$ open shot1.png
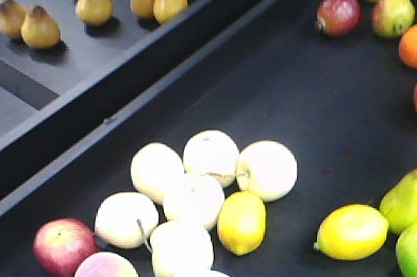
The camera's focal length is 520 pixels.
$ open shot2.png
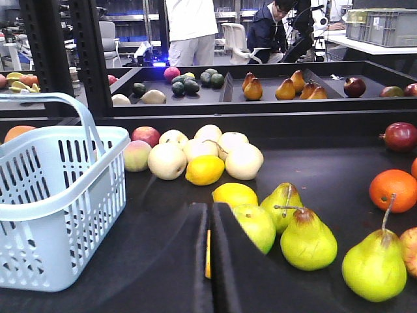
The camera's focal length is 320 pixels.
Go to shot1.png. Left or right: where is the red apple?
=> Left
